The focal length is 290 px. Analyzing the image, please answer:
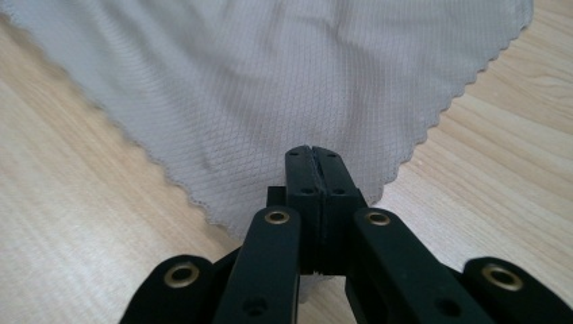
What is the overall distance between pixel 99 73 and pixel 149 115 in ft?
0.14

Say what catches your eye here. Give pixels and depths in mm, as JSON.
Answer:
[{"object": "cloth", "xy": [270, 87], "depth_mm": 140}]

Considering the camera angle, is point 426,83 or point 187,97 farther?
point 426,83

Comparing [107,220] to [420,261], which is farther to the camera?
[107,220]

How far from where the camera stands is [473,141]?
0.14 metres

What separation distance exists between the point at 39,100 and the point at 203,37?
84mm

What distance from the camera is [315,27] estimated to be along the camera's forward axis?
16.8 cm

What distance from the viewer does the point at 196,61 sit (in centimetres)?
14.6

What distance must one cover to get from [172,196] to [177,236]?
0.056 feet

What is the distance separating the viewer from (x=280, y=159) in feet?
0.38

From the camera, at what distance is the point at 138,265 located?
109 millimetres

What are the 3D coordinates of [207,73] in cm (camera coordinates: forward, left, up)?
(14.2, 3.8, 4.3)

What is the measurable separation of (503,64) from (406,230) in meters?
0.16

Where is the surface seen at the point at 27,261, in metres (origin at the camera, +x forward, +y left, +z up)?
(0.107, 0.095, -0.036)

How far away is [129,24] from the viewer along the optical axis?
0.517 feet

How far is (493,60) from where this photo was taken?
0.554ft

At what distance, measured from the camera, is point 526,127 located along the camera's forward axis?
14.9 centimetres
